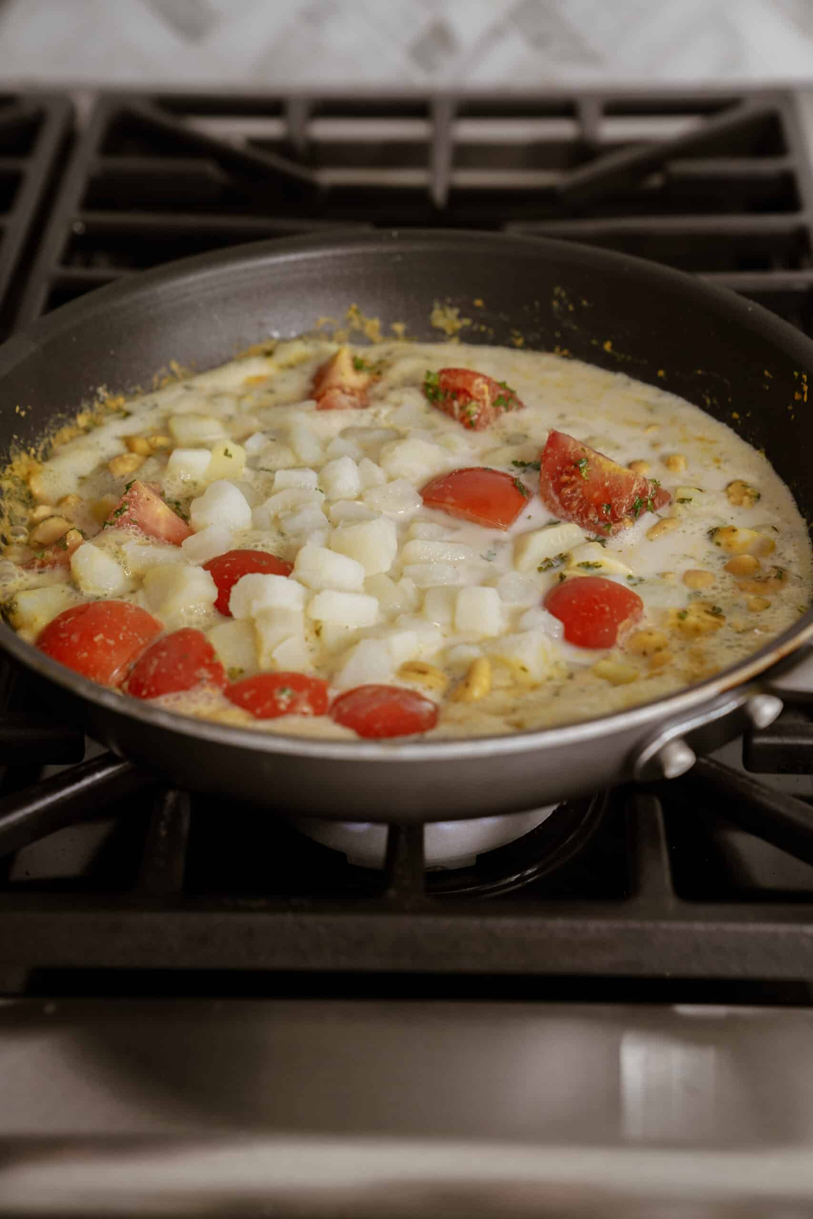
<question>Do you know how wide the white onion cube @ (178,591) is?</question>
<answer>20 mm.</answer>
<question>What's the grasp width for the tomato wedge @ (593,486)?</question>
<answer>26 mm.</answer>
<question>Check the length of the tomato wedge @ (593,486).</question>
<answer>44 mm.</answer>
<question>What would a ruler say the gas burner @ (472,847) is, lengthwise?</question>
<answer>93 mm.</answer>
